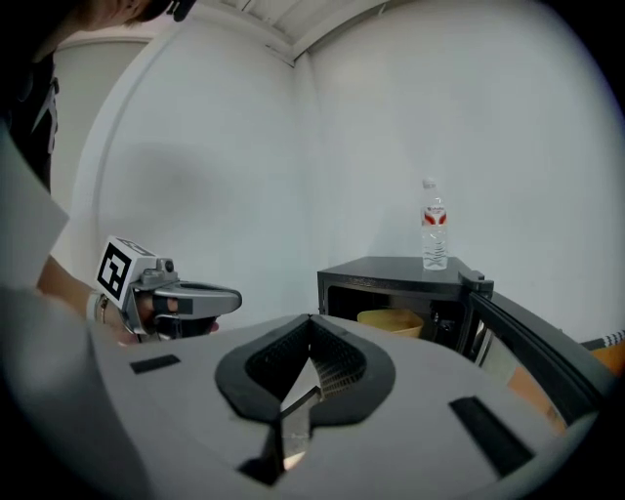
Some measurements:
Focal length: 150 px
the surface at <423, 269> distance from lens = 327 mm.
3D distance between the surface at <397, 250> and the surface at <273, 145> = 803 mm.
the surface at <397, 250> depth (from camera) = 577 mm.
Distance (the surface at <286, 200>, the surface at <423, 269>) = 662 mm.
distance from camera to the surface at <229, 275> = 538 mm.
